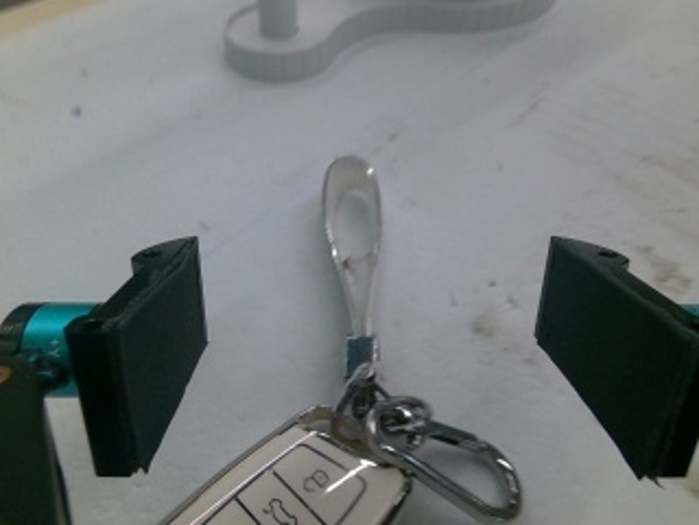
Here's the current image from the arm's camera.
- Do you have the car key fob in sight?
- Yes.
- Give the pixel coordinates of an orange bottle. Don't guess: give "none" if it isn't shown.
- none
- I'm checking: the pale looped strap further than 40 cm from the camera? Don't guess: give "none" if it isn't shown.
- No.
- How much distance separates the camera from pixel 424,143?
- Roughly 21 cm.
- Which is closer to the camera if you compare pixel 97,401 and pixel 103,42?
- Pixel 97,401 is closer.
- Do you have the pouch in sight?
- No.
